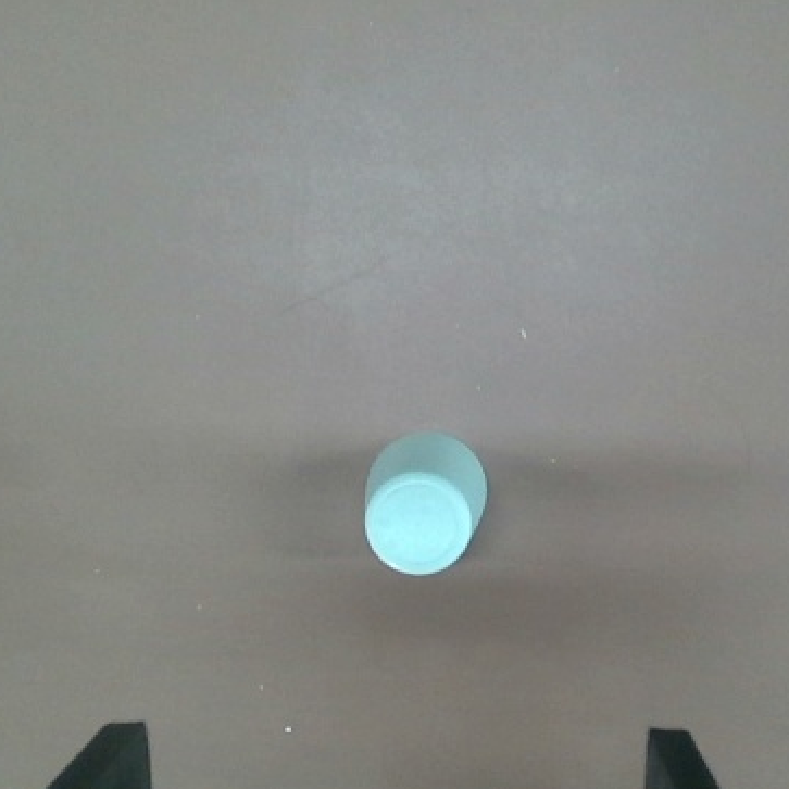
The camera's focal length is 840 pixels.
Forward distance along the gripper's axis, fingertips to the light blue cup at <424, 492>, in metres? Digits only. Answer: 0.277
